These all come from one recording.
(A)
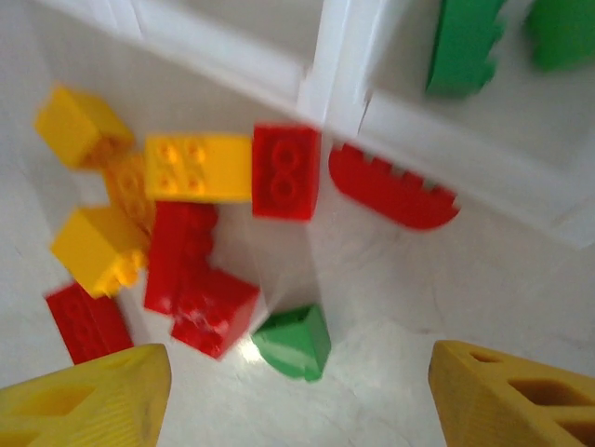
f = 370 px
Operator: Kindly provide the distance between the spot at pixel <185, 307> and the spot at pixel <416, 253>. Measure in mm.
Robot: 126 mm
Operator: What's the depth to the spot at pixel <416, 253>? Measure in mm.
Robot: 196 mm
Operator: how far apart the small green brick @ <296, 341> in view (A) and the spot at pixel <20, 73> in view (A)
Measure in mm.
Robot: 258 mm
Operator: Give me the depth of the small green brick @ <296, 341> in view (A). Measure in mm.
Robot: 185 mm
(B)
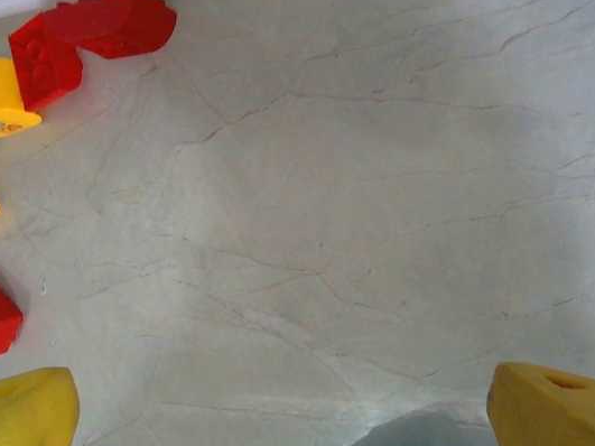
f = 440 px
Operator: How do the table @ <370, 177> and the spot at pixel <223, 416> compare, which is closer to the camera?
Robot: the table @ <370, 177>
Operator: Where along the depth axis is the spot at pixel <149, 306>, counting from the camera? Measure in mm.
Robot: 245 mm
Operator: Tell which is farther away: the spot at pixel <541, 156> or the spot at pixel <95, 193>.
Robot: the spot at pixel <95, 193>
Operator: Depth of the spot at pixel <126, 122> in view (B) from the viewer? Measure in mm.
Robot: 246 mm
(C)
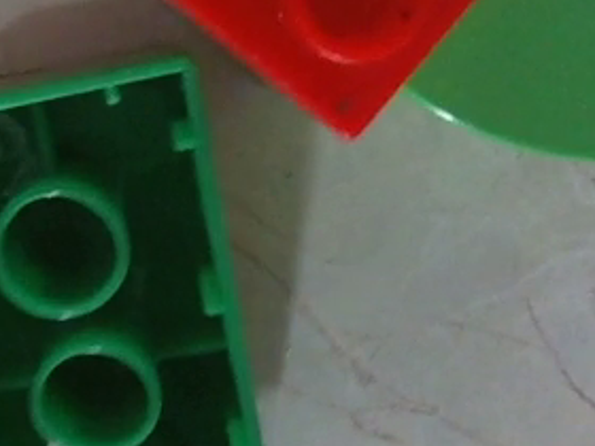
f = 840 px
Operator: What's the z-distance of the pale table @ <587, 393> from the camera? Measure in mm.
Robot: 117 mm
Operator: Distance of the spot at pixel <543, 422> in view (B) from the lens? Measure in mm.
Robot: 78 mm
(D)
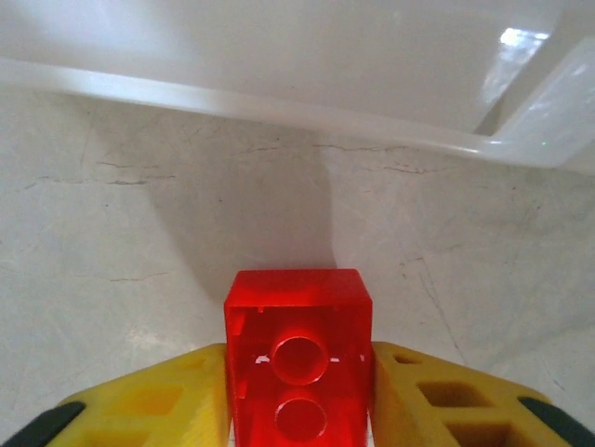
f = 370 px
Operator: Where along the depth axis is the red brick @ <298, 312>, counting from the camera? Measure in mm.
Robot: 78 mm
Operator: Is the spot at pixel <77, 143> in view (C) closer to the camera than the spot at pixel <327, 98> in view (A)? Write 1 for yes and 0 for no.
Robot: 1
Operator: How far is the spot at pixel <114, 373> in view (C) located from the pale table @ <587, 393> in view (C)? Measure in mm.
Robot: 65 mm
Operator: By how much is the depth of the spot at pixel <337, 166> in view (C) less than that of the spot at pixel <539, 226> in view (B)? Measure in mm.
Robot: 69 mm
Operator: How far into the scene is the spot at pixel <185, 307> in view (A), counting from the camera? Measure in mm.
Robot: 190 mm
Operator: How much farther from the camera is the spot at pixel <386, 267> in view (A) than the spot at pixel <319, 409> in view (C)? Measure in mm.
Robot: 90 mm
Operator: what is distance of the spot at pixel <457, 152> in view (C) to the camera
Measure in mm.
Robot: 104 mm
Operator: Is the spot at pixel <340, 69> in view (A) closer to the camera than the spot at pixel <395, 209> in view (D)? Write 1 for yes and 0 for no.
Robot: 0
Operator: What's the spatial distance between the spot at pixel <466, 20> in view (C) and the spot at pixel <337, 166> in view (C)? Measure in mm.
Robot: 37 mm
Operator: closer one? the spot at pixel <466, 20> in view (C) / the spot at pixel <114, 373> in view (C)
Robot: the spot at pixel <466, 20> in view (C)
